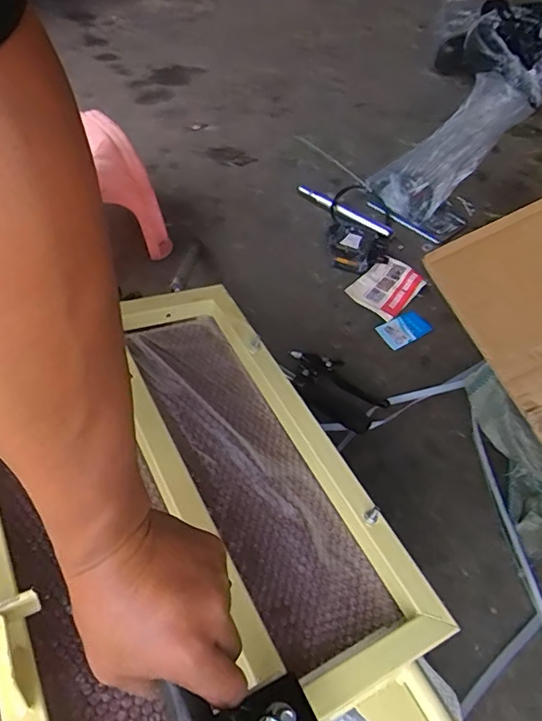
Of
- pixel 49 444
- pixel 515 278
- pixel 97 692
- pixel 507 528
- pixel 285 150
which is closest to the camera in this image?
pixel 49 444

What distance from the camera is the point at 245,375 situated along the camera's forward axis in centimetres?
60.2

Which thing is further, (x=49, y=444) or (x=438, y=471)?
(x=438, y=471)

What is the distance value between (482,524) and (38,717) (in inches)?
22.89

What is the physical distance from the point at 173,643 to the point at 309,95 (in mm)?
1357

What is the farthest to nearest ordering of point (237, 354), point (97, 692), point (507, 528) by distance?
point (507, 528)
point (237, 354)
point (97, 692)

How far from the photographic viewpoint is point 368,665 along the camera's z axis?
397mm

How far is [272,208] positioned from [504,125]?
1.596 feet

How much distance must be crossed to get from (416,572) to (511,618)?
0.277m

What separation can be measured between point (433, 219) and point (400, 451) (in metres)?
0.551

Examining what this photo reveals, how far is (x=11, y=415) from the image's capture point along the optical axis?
201 millimetres

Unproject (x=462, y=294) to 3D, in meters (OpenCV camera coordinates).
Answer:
(0.173, -0.060, 0.479)

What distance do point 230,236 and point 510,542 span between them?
0.746m

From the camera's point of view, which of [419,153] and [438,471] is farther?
[419,153]

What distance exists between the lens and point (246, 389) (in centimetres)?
59.1

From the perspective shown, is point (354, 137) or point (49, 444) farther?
point (354, 137)

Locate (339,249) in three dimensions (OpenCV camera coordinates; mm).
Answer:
(131, -214, 1015)

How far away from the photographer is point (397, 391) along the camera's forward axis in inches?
32.73

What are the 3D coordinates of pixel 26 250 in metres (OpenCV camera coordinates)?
(-0.075, -0.034, 0.163)

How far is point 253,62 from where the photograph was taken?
5.307 feet

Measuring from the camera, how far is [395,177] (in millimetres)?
1106

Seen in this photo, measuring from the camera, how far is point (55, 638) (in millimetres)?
383

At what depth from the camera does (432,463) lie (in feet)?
2.547
